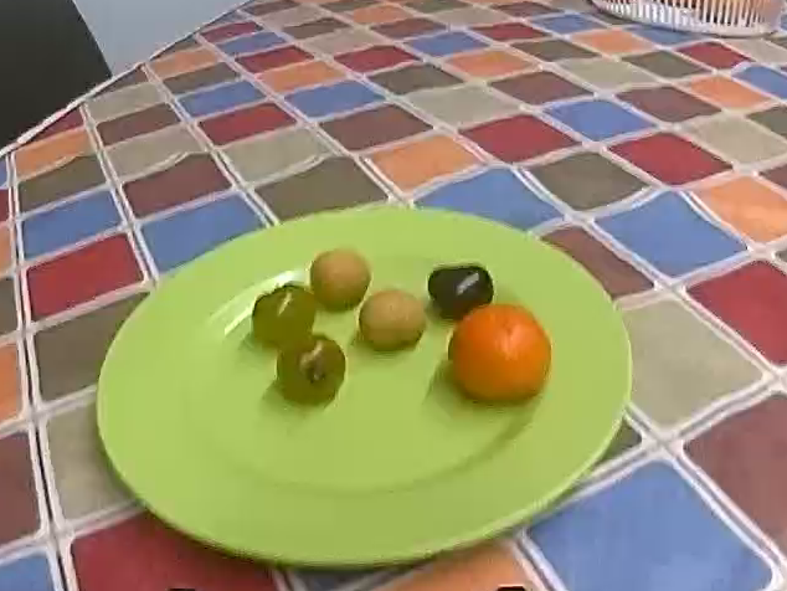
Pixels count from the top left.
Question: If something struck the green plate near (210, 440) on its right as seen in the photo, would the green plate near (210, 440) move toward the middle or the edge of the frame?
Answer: the edge

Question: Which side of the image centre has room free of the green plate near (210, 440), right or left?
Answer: right

